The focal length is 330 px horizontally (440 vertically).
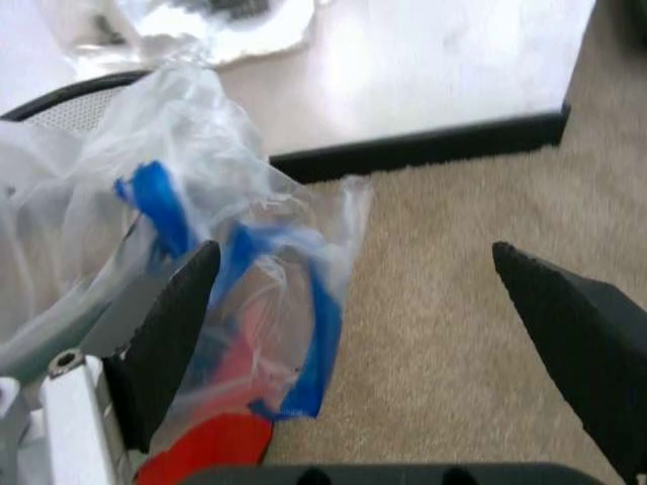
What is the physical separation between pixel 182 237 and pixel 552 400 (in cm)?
38.2

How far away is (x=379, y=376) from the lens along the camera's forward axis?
381mm

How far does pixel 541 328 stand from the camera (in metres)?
0.097

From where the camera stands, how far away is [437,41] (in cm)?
44.2

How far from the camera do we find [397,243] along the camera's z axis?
48.0 cm

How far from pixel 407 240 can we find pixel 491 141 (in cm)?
19.3

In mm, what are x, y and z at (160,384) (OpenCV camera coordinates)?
(-41, 27, 84)

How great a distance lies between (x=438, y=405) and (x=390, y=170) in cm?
30.1

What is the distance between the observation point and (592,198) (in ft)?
1.509

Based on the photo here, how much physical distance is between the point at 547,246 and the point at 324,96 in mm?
345

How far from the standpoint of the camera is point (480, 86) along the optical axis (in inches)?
18.81

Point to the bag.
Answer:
(254,293)

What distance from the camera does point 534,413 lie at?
334 mm

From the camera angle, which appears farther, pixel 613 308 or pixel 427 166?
pixel 427 166

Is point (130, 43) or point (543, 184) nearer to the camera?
point (130, 43)

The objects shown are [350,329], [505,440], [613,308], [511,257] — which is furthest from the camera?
[350,329]

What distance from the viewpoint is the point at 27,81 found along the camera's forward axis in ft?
1.563

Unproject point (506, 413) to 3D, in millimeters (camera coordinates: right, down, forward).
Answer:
(194, 133, 338)
